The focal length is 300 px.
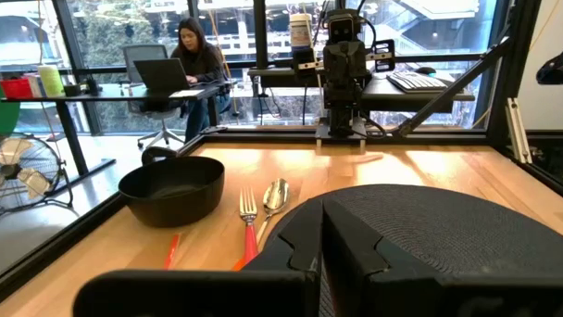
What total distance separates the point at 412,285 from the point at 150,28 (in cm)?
385.2

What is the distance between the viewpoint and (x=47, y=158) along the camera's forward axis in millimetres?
2511

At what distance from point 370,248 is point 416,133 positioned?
30.68 inches

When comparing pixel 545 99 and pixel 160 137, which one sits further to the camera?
pixel 160 137

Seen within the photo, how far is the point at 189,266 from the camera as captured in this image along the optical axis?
0.367 metres

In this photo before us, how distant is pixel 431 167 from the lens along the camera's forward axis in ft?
2.012

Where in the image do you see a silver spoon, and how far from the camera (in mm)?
(274, 196), 497 mm

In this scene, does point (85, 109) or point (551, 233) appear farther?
point (85, 109)

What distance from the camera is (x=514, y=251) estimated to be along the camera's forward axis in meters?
0.355

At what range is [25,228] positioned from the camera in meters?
2.083

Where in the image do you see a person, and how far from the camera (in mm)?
(195,52), 2582 mm

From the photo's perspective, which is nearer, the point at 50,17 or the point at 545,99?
the point at 545,99

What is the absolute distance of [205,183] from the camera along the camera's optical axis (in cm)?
55.8

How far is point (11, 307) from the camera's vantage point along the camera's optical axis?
0.322 metres

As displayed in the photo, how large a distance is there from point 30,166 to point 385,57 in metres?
2.850

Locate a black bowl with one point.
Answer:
(171, 188)

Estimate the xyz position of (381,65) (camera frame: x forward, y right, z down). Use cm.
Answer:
(56.8, 19.0, -17.8)

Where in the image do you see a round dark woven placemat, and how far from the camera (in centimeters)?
(443, 234), 38.9 centimeters

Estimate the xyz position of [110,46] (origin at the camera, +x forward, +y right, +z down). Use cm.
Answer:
(341.1, -192.7, -125.9)

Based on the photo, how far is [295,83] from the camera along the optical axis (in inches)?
44.11

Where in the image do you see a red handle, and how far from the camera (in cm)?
[251, 240], 40.2 cm

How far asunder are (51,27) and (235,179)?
13.205 ft
